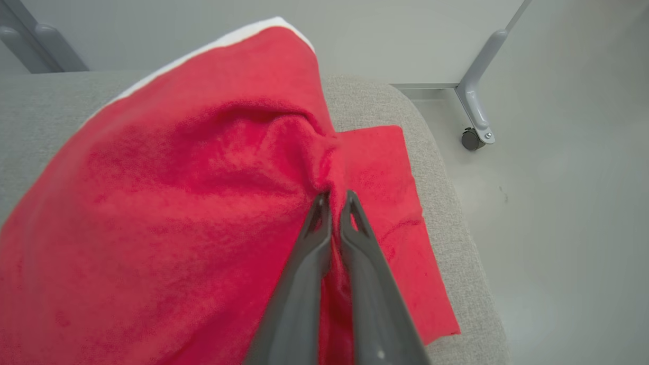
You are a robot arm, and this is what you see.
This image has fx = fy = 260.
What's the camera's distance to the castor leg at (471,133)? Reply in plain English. The castor leg at (471,133) is at a depth of 73.4 cm.
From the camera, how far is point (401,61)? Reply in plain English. The camera sees point (401,61) at a depth of 63.8 cm.
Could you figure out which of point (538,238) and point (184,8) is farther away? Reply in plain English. Of point (538,238) and point (184,8), the one sitting further away is point (538,238).
